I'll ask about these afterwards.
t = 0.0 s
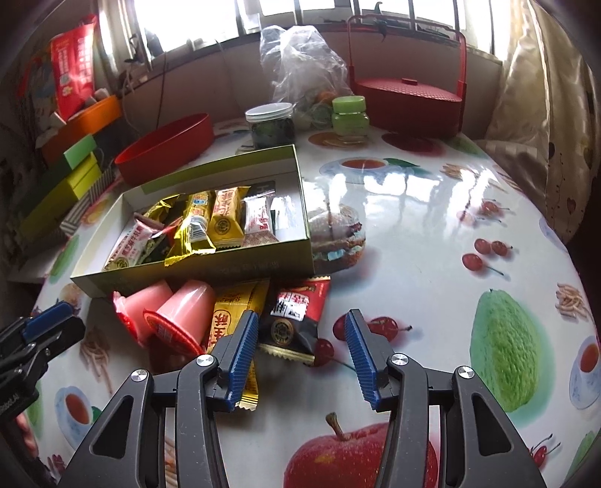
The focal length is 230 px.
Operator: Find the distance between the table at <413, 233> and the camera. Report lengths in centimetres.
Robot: approximately 17.5 cm
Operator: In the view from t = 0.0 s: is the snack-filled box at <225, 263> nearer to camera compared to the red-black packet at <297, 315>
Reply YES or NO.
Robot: NO
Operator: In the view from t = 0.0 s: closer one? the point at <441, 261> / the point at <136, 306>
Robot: the point at <136, 306>
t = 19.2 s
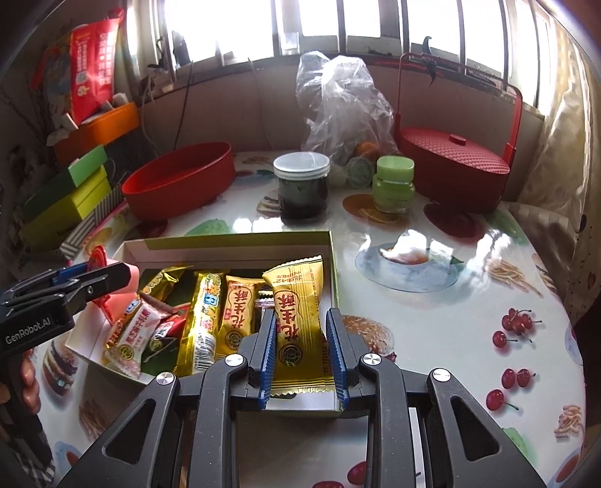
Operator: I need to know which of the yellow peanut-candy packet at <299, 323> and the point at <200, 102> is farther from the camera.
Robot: the point at <200, 102>
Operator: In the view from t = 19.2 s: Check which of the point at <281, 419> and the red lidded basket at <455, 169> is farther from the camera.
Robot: the red lidded basket at <455, 169>
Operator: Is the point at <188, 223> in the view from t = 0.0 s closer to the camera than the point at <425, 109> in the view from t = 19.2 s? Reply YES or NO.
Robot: YES
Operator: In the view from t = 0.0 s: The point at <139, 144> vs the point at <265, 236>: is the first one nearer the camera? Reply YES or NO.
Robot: NO
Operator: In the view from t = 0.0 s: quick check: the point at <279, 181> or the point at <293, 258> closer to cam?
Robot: the point at <293, 258>
